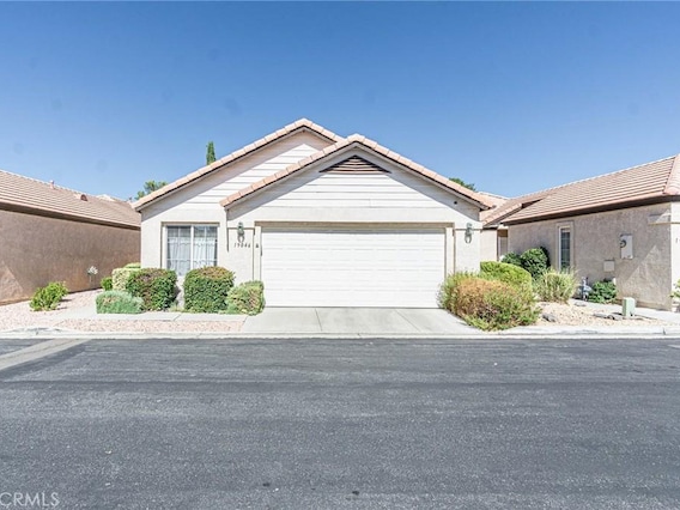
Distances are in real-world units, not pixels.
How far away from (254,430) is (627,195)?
14.4 metres

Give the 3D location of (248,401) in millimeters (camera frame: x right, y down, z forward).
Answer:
(-1169, 1866, 4867)

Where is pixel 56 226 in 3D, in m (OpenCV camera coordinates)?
(-11.09, -1.11, 14.95)

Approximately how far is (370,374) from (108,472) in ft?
11.9

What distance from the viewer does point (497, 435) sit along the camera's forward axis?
159 inches

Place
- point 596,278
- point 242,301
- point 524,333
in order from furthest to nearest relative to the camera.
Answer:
point 596,278, point 242,301, point 524,333

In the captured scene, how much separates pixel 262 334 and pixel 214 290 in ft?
10.1

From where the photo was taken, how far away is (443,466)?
344 cm

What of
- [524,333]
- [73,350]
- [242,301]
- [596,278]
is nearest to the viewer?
[73,350]

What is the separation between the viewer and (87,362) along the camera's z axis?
6510 mm

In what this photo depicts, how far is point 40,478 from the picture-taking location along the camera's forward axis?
3.22m

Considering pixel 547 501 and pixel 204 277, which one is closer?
pixel 547 501

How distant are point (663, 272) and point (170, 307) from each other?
14969 millimetres

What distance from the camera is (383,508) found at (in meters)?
2.87

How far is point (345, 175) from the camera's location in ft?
39.7

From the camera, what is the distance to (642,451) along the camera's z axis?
372cm

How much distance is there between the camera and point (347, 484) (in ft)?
10.4

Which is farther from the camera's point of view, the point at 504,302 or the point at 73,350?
the point at 504,302

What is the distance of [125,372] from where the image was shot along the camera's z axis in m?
5.96

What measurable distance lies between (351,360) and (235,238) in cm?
679

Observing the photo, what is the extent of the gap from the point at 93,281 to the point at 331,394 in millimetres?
16688

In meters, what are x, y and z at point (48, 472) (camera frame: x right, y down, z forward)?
(-2.52, 1.88, 3.30)

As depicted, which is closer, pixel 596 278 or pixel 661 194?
pixel 661 194
